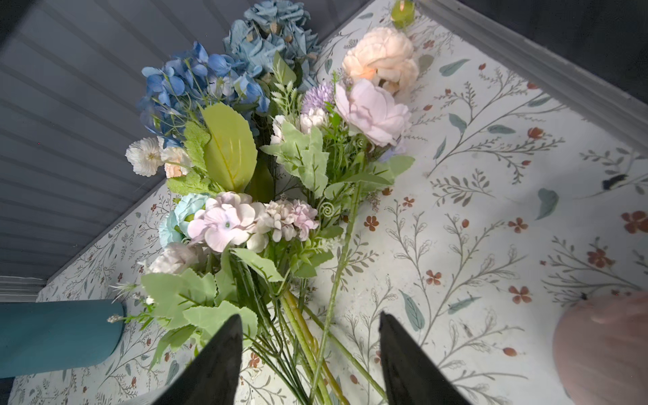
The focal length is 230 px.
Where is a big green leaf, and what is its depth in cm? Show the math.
Location: (302, 158)
Edge pixels: (289, 173), (322, 136)
Apparent span = sqrt((322 - 289)^2 + (173 - 136)^2) = 50 px
Real span ≈ 5.1 cm
Distance = focal length * real span / apparent span = 230 * 5.1 / 50 = 23.5 cm
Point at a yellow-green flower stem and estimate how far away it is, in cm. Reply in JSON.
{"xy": [318, 383], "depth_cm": 20.6}
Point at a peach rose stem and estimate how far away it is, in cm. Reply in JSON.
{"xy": [314, 317], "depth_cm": 24.1}
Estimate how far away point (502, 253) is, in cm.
19.8
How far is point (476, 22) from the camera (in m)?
0.331
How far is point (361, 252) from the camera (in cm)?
25.7
